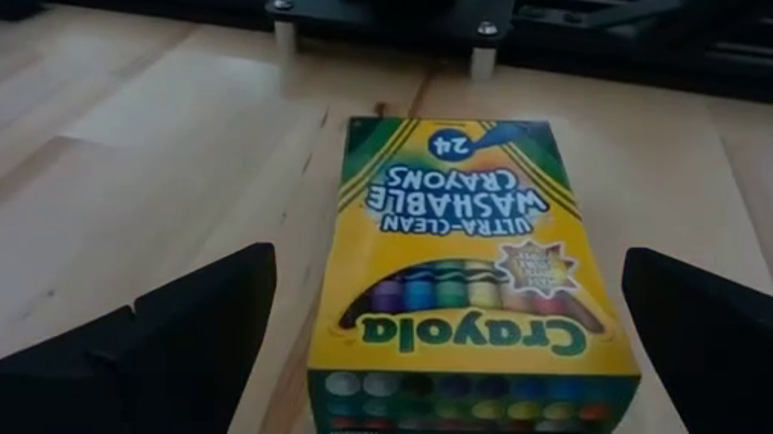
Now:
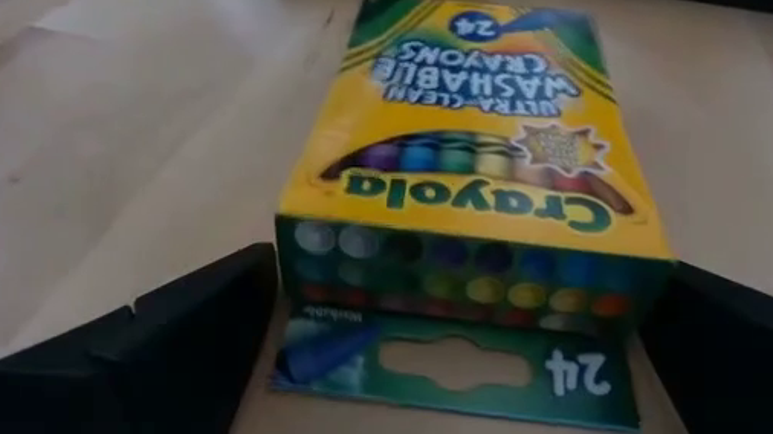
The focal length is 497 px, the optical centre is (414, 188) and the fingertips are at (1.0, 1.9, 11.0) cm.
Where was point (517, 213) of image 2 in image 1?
[509, 344]
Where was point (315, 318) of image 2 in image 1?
out of view
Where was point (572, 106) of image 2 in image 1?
[542, 220]
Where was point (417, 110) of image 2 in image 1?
[411, 240]
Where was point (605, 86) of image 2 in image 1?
[568, 199]
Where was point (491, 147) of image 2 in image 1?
[479, 274]
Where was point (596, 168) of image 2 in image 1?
[569, 286]
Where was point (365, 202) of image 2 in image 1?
[382, 347]
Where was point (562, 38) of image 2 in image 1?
[527, 151]
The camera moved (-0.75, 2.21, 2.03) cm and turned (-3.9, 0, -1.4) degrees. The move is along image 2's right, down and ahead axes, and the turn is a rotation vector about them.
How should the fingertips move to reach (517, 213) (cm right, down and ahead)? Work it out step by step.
In image 1: (509, 344)
Lens distortion: small
Corrected for the turn = (509, 344) rotated by (3.9, 0, 1.4) degrees = (504, 310)
Disparity in y = 310 − 213 = 97 px
Pixels from centre = 310 − 188 = 122 px
Depth = (focal length × move down − pixels from centre × move ahead) / disparity = (497 × 2.21 − 122 × 2.03) / 97 = (1098.37 − 247.66) / 97 = 850.71 / 97 = 8.8 cm
Right of the camera = (x − centre x) × depth / focal length = (517 − 414) × 8.8 / 497 = 1.8 cm
Down from the camera = (y − centre y) × depth / focal length = (213 − 188) × 8.8 / 497 = 0.4 cm
Offset = (right, down, depth) − fingertips = (1.8, 0.4, 8.8) − (1.0, 1.9, 11.0) = (0.8, -1.5, -2.2) cm
Would the fingertips close on that exact spot? no
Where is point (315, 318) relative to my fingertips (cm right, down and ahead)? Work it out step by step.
In image 1: out of view, so can't triangulate
Estimated depth ≈ 10.3 cm
Right of the camera = (x − centre x) × depth / focal length = (315 − 414) × 10.3 / 497 = -2.1 cm
Down from the camera = (y − centre y) × depth / focal length = (318 − 188) × 10.3 / 497 = 2.7 cm
Offset = (right, down, depth) − fingertips = (-2.1, 2.7, 10.3) − (1.0, 1.9, 11.0) = (-3.1, 0.8, -0.7) cm
Would the fingertips close on that exact spot? maybe
